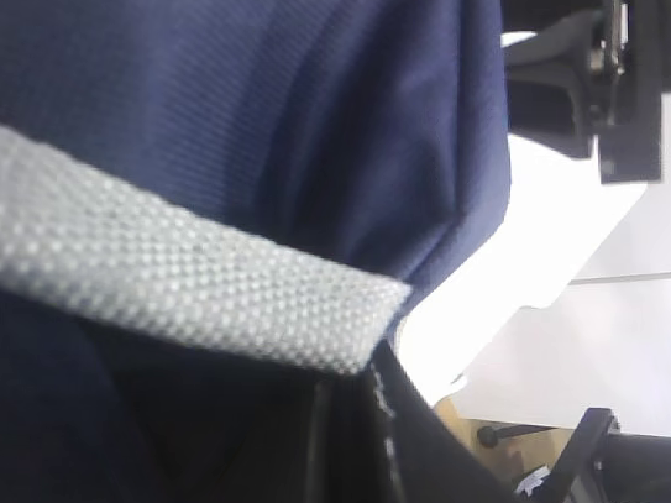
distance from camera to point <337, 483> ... 9.3 centimeters.
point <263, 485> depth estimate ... 7.2 centimeters.
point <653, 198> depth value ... 96.9 centimeters.
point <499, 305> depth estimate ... 52.5 centimeters.
